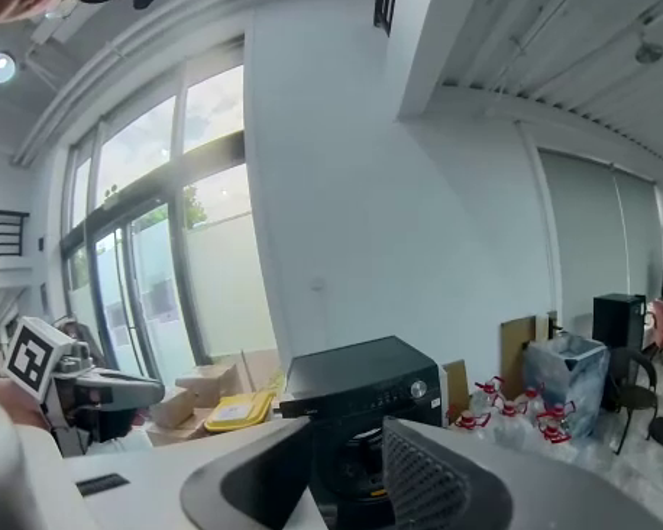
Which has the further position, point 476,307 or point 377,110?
point 377,110

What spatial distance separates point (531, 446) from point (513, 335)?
979 mm

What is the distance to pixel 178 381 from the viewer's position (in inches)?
56.91

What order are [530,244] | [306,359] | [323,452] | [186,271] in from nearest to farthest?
[323,452]
[306,359]
[530,244]
[186,271]

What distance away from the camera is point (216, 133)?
208.0 cm

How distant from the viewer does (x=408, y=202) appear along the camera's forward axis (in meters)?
1.528

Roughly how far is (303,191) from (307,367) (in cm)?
119.7

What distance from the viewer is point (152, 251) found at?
2.062m

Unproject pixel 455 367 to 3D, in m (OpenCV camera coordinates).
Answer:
(0.919, 0.733, 1.356)

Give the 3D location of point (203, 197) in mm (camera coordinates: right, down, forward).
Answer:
(-1275, -705, 2071)

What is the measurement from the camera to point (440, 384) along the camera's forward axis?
0.687 m

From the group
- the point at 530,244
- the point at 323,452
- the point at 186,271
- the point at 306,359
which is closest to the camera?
the point at 323,452

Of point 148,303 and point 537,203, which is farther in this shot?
point 148,303

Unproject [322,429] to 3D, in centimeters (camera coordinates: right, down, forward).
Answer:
(-4.2, 56.7, 63.2)

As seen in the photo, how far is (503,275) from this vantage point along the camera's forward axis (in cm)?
142.7

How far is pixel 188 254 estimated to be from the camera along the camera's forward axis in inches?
79.56

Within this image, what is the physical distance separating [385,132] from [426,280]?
3.813 feet

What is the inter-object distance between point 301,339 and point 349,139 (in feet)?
5.008

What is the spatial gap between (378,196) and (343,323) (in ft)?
3.089

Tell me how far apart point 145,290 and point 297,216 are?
6.344 feet

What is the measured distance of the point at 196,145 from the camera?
210.0cm

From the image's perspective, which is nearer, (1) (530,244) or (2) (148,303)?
(1) (530,244)

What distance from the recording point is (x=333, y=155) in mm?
1598
